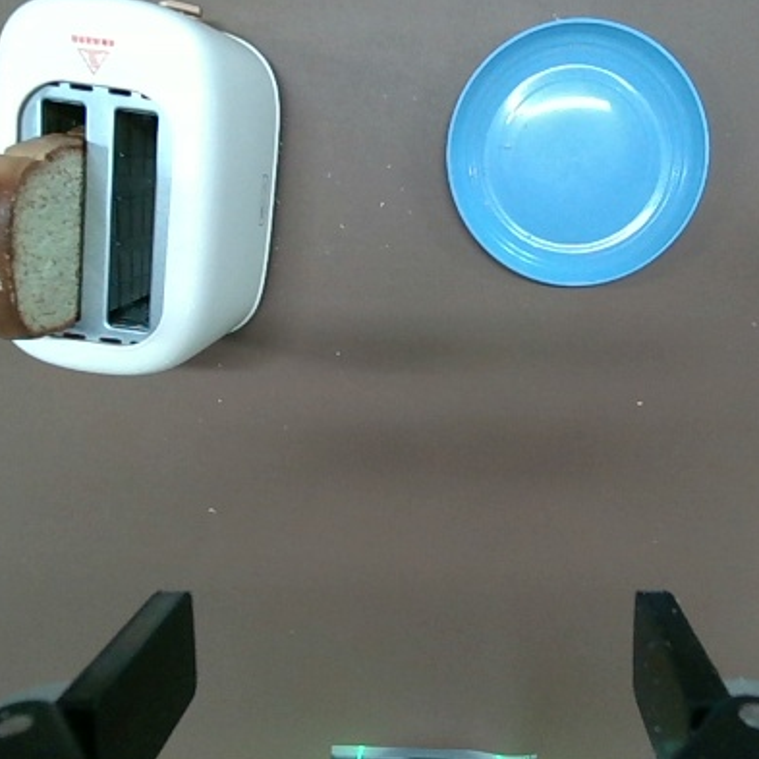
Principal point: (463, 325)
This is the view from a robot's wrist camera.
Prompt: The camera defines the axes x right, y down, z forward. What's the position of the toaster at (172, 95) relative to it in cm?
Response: (-16.5, -13.0, 42.2)

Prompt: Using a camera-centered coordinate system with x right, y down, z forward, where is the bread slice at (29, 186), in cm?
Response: (-22.1, -7.1, 37.7)

